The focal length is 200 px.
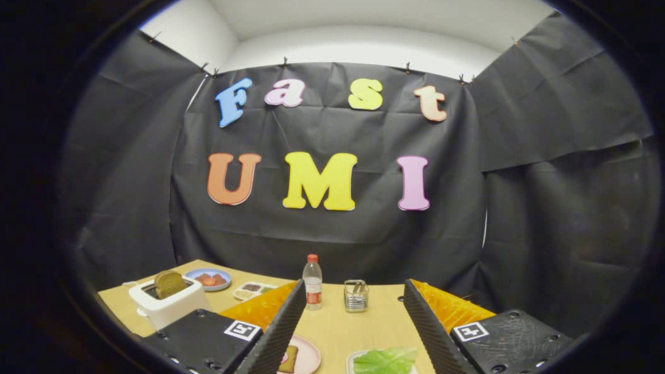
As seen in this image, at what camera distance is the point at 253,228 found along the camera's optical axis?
963 millimetres

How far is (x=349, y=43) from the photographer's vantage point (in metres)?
1.077

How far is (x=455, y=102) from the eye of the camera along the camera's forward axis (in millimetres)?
952

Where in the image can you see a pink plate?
(309,359)

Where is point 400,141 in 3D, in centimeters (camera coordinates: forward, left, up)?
(98.3, -34.4, 27.2)

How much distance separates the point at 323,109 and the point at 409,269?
1086 mm

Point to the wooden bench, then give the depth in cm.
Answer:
(358, 327), 45.2 cm

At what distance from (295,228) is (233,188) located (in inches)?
16.43

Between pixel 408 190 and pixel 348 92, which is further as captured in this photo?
pixel 348 92

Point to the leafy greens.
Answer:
(385, 363)

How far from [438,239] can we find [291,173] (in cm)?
84.1

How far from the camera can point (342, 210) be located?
970 millimetres

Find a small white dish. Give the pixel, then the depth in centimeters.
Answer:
[254, 290], 63.2 centimeters

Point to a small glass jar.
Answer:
[355, 295]

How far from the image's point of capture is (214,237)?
940 millimetres

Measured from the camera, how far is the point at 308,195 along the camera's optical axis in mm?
991

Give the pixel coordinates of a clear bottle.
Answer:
[312, 281]

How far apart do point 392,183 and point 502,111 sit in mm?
770

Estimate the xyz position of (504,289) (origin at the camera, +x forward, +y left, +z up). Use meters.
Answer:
(0.540, -0.759, -0.544)

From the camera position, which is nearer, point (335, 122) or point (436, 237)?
point (436, 237)

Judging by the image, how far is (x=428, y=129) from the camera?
0.972 metres

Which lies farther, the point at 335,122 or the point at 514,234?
the point at 335,122

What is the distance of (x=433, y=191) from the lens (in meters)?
0.930
